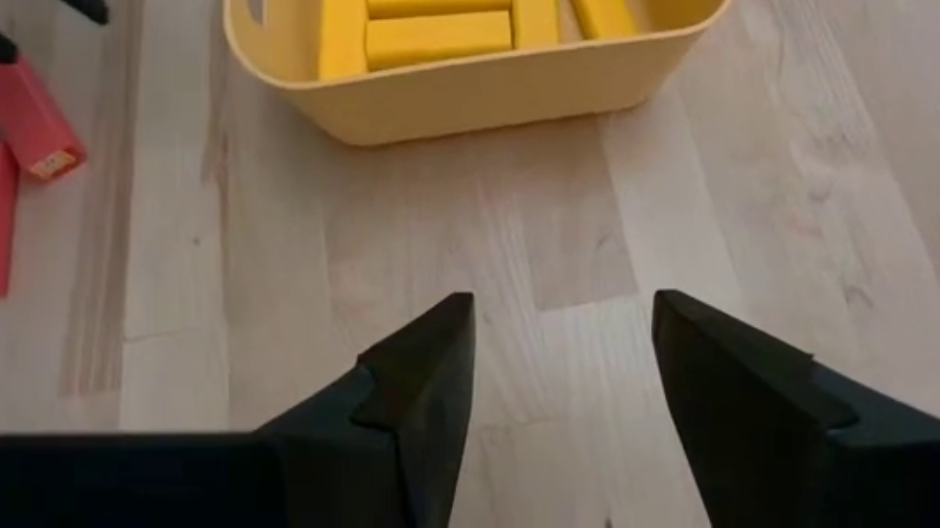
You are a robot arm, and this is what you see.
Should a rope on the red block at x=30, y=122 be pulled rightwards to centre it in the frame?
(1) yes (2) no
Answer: 1
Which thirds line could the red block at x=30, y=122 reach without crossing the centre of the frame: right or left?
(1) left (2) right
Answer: 1
